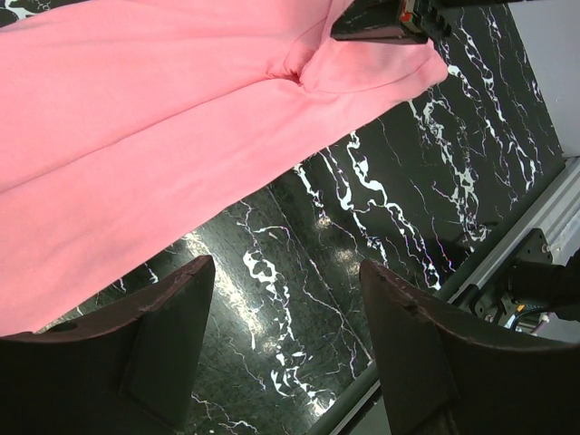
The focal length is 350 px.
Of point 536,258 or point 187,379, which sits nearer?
point 187,379

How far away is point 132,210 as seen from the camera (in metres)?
0.304

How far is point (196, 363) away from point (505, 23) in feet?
2.181

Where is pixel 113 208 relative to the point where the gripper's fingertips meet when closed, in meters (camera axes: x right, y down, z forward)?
(-0.148, -0.029, 0.148)

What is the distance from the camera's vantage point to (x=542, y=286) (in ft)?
1.564

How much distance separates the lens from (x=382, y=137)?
0.434 metres

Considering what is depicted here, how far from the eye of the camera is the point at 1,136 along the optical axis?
0.265m

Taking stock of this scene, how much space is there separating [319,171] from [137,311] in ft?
1.063

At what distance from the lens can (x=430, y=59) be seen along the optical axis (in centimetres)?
43.4

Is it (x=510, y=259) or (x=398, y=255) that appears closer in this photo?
(x=398, y=255)

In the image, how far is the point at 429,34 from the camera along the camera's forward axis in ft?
0.950

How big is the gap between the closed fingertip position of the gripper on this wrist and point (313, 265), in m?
0.241

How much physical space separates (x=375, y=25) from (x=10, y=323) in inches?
14.95

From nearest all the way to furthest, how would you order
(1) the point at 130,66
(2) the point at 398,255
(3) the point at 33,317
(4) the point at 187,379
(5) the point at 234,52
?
(4) the point at 187,379
(3) the point at 33,317
(1) the point at 130,66
(5) the point at 234,52
(2) the point at 398,255

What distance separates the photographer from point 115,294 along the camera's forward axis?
301 millimetres

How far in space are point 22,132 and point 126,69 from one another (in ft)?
0.317

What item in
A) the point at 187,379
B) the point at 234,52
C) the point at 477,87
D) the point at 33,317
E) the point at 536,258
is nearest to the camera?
the point at 187,379

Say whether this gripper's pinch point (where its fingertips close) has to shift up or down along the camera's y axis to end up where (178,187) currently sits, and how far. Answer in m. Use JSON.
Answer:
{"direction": "up", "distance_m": 0.050}

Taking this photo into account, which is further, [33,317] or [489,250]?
[489,250]

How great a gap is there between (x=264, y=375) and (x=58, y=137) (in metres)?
0.288

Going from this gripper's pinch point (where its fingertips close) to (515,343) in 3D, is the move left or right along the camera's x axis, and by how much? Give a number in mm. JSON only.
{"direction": "right", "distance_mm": 43}

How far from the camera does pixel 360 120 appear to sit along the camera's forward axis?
407mm

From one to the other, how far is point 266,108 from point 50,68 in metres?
0.185

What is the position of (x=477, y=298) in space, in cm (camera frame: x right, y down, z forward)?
(26.4, 11.1, 49.9)

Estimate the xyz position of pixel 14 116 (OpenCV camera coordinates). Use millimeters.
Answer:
(-213, -80, 269)

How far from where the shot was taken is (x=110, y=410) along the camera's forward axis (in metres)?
0.068

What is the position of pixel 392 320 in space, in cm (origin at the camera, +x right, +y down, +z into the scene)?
(3.1, 3.0, 10.7)
